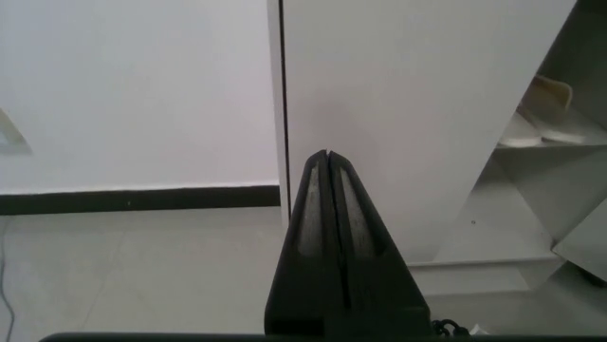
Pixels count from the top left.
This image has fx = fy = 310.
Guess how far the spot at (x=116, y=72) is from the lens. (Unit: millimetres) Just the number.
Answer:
592
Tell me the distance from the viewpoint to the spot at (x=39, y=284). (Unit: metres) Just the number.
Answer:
0.70
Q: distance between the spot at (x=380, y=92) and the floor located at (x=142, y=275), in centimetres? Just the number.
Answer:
68
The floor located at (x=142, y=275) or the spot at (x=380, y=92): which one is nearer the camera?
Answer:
spot at (x=380, y=92)
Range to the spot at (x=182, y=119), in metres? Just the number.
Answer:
0.67
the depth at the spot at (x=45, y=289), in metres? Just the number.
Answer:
0.69
